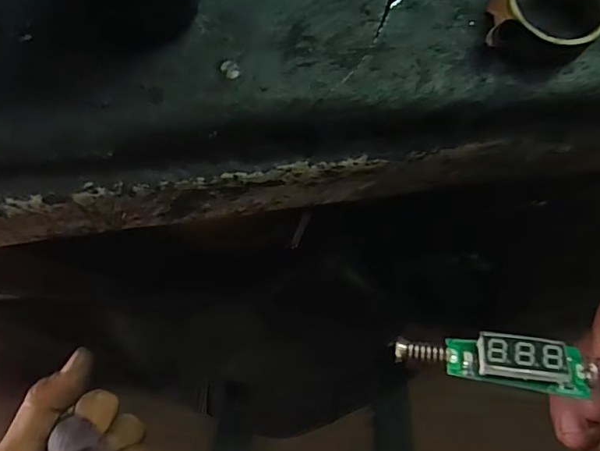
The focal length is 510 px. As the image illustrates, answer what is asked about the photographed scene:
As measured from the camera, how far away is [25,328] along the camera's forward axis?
2.089 ft

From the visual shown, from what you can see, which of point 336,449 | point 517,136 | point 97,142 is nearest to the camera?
point 97,142

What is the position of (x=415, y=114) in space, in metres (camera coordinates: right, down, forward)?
(0.050, -0.048, 0.219)

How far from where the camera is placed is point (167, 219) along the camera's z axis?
10.80 inches

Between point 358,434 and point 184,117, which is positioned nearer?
point 184,117

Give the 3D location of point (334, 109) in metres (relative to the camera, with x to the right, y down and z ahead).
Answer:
(0.015, -0.049, 0.215)

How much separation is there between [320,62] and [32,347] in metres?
0.628

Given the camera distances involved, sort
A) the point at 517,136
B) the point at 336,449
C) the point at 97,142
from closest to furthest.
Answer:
the point at 97,142 → the point at 517,136 → the point at 336,449

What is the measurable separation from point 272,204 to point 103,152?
9.1cm

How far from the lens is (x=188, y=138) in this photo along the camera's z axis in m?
0.218

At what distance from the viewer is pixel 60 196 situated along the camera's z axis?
22.8cm

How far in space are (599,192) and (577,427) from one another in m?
0.551

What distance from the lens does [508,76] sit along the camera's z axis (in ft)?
0.717

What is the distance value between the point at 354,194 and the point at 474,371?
15.0 centimetres

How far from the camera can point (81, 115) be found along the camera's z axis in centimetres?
21.0

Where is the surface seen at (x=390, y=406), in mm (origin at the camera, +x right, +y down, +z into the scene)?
(87, 172, 479)

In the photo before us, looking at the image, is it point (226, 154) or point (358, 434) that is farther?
point (358, 434)

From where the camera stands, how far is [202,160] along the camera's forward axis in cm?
22.7

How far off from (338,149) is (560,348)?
130 millimetres

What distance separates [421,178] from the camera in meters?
0.266

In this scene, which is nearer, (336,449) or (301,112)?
(301,112)

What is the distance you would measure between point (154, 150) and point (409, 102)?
111 millimetres

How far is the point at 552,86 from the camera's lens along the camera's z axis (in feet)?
0.721
